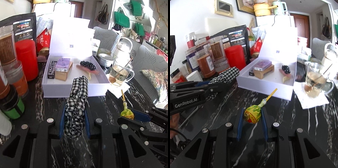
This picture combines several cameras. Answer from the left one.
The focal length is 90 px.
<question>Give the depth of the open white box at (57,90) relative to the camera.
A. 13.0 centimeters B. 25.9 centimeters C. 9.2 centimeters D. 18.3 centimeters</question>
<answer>B</answer>
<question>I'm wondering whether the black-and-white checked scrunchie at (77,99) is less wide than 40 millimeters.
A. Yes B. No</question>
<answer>A</answer>
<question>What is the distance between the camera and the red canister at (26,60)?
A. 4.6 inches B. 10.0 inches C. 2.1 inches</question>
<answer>B</answer>
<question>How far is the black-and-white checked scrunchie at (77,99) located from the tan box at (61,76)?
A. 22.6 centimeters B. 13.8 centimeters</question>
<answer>A</answer>
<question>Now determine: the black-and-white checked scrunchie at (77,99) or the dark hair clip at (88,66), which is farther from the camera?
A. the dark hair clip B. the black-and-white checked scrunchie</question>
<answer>A</answer>
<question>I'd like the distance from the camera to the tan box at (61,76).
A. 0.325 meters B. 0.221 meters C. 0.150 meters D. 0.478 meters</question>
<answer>A</answer>
